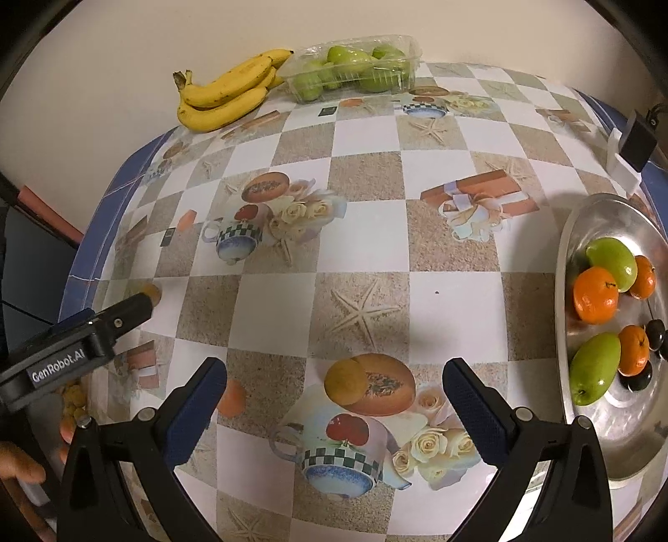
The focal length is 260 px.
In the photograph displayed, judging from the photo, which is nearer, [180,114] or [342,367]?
[342,367]

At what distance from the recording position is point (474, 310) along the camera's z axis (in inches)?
5.78

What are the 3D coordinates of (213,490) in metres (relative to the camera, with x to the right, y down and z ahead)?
(-0.097, 0.165, 0.141)

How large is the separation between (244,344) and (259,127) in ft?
0.915

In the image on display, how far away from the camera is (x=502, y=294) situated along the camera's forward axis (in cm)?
14.4

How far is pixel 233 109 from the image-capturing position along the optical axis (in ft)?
0.989

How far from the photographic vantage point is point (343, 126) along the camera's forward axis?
23.8cm

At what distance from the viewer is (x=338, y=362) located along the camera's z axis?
5.69 inches

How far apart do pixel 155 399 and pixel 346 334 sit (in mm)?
194

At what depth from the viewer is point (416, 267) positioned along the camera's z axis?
0.167 m

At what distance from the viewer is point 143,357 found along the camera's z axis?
204mm

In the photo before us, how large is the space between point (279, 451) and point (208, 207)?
24.6cm

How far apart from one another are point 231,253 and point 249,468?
17.8 cm

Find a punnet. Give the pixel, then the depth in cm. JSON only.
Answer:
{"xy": [354, 70], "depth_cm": 23.3}

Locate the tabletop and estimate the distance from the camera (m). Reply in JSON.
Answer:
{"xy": [375, 250], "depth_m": 0.179}

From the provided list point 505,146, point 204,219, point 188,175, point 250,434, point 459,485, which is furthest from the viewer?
point 188,175

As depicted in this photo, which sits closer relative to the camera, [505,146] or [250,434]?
[250,434]

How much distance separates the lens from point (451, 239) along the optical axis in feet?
0.548

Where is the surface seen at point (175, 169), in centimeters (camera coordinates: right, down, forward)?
(-24.8, -18.5, 31.5)
